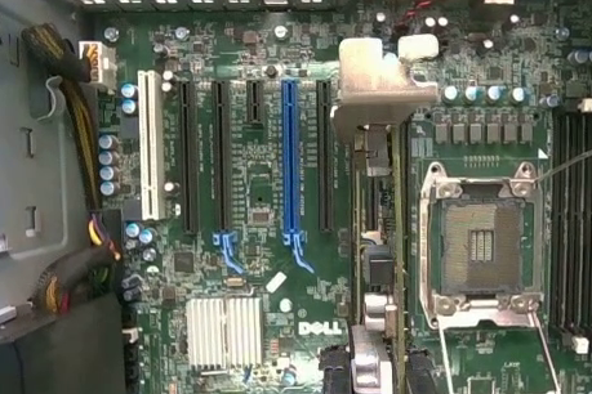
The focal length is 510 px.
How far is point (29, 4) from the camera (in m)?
0.24
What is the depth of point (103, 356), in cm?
26.2
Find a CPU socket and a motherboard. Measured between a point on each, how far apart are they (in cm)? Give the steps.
CPU socket: at (479, 224), depth ≈ 31.0 cm
Motherboard: at (252, 214), depth ≈ 30.7 cm
Gap in the image plane ≈ 13.8 cm
Depth gap = 31.0 - 30.7 = 0.3 cm
Distance = √(gap in the image plane² + depth gap²) = √(13.8² + 0.3²) = 13.8 cm
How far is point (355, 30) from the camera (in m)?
0.30
